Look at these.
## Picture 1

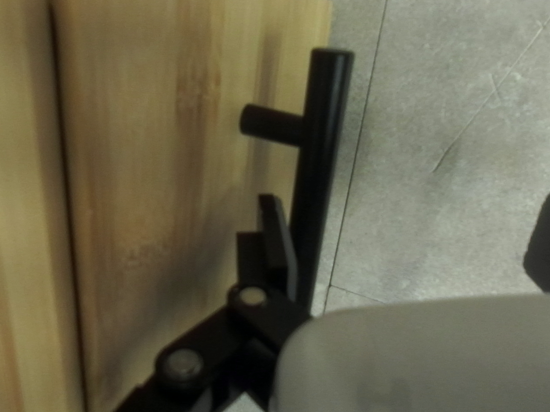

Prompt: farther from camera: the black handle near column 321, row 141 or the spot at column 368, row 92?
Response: spot at column 368, row 92

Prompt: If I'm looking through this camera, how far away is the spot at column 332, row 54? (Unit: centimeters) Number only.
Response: 12.6

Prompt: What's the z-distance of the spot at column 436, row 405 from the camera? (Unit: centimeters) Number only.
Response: 6.8

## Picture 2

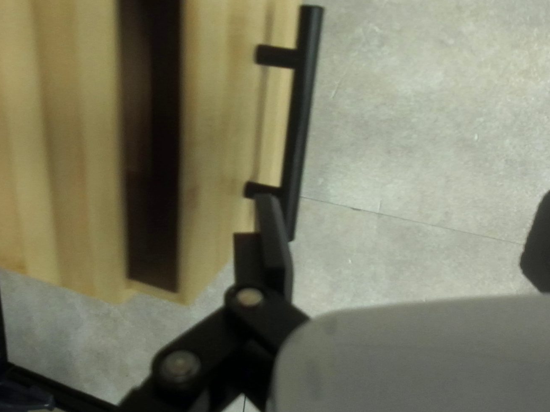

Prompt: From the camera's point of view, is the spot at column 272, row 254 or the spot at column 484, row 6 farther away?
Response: spot at column 484, row 6

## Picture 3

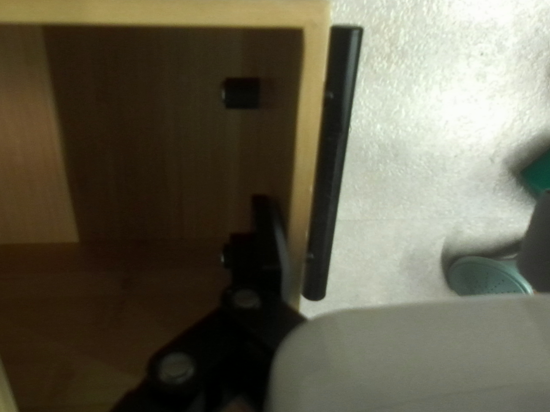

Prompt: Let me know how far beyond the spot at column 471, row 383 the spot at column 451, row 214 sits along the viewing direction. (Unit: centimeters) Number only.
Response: 24.8

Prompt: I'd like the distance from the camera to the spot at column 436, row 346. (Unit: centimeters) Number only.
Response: 7.7

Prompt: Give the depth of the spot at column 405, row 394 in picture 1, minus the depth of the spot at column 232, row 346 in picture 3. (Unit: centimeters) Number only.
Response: -3.4

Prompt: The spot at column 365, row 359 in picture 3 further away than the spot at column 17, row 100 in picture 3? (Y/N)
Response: N

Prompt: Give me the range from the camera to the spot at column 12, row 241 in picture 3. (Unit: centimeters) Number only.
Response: 26.1

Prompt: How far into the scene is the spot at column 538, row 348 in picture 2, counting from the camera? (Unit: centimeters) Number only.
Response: 7.6

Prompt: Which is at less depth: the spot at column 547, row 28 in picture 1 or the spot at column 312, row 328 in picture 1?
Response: spot at column 312, row 328 in picture 1

